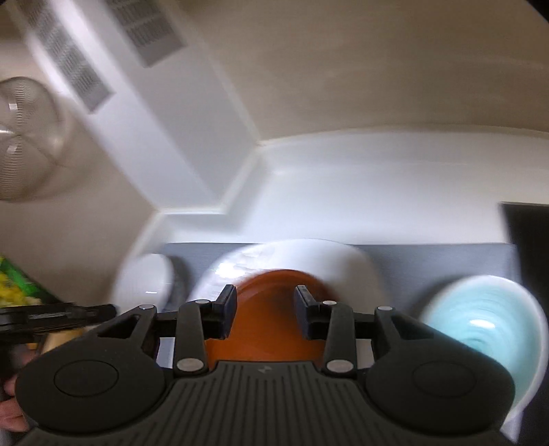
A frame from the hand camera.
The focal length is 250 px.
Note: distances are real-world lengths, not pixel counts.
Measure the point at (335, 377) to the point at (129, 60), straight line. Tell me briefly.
Around 322 millimetres, point to point.
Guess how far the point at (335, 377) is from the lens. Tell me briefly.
Estimated at 53 millimetres.
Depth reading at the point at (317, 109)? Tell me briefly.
I'd estimate 330 millimetres.
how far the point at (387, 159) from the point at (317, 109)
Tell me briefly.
It comes to 124 millimetres.
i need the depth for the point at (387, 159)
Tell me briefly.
That's 332 millimetres.
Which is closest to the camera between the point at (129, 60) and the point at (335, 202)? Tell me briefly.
The point at (129, 60) is closer to the camera.
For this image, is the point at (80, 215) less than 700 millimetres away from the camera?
Yep.
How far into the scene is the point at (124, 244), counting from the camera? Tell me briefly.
370 millimetres or so.
